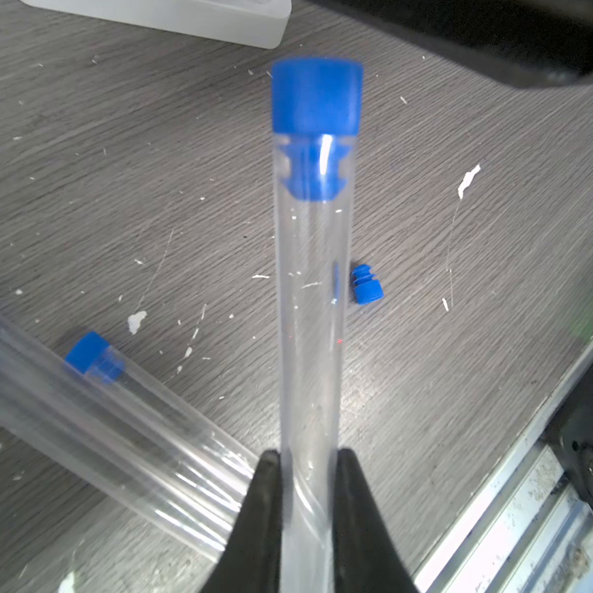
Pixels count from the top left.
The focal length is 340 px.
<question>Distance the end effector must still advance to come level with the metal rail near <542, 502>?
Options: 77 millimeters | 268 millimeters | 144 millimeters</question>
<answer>77 millimeters</answer>
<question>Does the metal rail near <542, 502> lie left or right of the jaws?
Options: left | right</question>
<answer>right</answer>
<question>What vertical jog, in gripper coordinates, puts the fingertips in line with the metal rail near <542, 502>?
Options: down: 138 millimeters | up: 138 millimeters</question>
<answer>down: 138 millimeters</answer>
